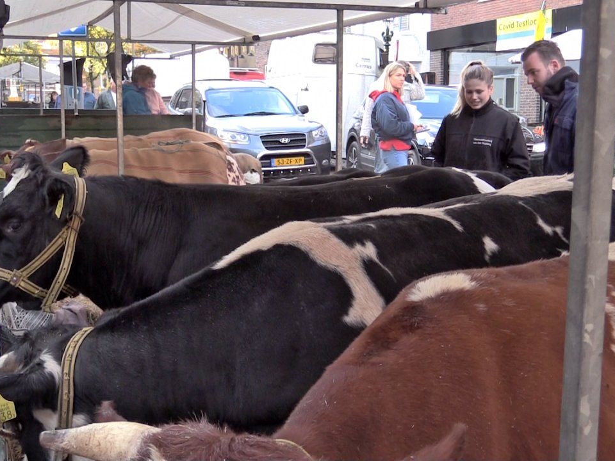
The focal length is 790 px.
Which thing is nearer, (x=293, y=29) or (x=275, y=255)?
(x=275, y=255)

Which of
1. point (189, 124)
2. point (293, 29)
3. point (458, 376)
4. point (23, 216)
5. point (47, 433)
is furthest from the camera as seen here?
point (189, 124)

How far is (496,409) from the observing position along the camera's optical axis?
1.95 m

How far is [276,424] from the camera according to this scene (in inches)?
110

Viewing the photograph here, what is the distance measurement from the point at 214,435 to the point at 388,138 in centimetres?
708

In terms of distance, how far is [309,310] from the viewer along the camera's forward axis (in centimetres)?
293

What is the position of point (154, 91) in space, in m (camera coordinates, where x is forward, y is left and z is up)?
(11.24, 2.17, 1.97)

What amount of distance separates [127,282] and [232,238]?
0.70 meters

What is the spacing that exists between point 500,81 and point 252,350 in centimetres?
2698

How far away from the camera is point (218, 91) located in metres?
16.1

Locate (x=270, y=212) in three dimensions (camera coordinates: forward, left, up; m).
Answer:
(4.44, 0.21, 0.10)

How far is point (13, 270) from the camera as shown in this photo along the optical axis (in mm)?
4332

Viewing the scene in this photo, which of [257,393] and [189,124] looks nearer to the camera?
[257,393]

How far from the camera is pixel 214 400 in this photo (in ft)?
9.17

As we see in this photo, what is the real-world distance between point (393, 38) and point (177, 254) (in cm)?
2731

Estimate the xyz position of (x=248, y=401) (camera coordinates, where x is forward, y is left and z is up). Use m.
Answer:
(2.79, 0.21, -0.60)

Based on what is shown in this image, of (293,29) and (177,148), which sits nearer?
(177,148)

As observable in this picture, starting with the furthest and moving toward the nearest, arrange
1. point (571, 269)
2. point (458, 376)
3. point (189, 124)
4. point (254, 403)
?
point (189, 124), point (254, 403), point (458, 376), point (571, 269)

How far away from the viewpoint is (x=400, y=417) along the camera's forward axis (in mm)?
1873

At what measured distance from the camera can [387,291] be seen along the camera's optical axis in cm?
316

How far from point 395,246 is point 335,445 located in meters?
1.69

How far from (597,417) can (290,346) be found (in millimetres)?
1680

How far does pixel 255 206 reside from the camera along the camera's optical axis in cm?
449
